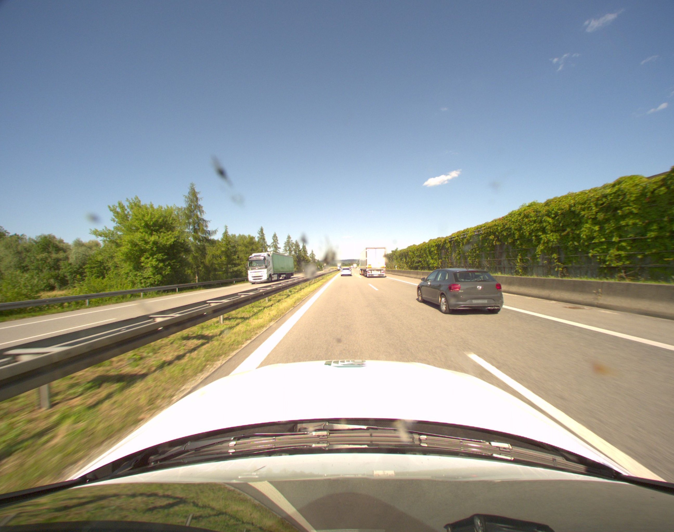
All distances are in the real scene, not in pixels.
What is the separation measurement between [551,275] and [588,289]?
422 cm

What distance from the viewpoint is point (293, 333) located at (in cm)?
569

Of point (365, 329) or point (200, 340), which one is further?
point (365, 329)

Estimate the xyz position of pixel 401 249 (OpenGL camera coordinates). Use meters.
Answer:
(10.97, 2.76, -46.50)

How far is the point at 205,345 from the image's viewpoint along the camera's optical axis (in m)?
4.93

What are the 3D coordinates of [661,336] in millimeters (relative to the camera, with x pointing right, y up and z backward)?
(6358, -1418, -5007)

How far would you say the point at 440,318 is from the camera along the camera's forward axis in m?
7.19

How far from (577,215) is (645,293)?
5178mm

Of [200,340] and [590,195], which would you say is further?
[590,195]

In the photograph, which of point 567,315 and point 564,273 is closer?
point 567,315

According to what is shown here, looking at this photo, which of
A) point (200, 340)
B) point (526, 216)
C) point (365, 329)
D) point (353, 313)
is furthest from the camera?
point (526, 216)

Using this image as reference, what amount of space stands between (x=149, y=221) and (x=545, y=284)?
92.0 ft

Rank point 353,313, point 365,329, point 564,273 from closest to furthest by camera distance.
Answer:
1. point 365,329
2. point 353,313
3. point 564,273

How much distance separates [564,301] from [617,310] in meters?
1.98

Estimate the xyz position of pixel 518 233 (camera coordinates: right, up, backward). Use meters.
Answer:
(10.26, 1.77, -14.64)

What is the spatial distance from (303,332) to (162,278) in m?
24.1

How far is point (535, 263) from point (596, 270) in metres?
3.43

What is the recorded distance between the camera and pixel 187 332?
6014mm

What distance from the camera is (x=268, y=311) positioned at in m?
8.15

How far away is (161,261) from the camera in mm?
22950

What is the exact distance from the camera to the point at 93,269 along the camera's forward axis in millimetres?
78062

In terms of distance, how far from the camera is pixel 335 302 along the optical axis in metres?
10.9

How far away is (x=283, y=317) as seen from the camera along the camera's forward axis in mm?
7589
